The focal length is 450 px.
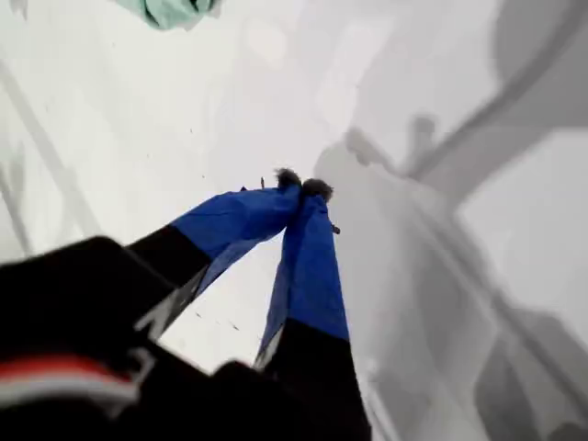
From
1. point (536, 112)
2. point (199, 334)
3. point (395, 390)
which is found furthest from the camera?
point (199, 334)

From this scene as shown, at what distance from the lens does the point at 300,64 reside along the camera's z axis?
194mm

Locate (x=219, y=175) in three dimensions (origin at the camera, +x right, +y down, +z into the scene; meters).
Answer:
(-0.039, -0.024, 0.243)

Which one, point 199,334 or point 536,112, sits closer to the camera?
point 536,112

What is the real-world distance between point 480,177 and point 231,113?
12.9 centimetres

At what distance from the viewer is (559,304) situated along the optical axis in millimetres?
139

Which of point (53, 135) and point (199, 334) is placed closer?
point (199, 334)

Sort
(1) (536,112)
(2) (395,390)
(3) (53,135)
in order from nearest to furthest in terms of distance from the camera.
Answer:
(1) (536,112)
(2) (395,390)
(3) (53,135)

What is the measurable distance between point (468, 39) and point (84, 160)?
11.88 inches

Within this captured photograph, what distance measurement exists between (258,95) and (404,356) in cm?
13.4

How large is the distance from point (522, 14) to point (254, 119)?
12.2 centimetres

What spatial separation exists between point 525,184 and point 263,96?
0.122 m

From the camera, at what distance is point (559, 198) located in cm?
13.4

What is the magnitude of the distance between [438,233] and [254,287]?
0.108 metres

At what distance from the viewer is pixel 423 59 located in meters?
0.155

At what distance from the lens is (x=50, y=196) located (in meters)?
0.411

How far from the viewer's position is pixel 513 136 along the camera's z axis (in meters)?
0.140

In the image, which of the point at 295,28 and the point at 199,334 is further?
the point at 199,334

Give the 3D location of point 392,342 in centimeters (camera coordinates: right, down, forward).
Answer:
(4.1, 4.9, 18.3)

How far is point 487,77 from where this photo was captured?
0.466ft

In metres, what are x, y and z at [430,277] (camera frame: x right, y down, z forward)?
(0.052, 0.021, 0.167)

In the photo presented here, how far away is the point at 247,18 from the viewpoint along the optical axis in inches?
8.34

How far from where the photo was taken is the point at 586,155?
0.417 ft
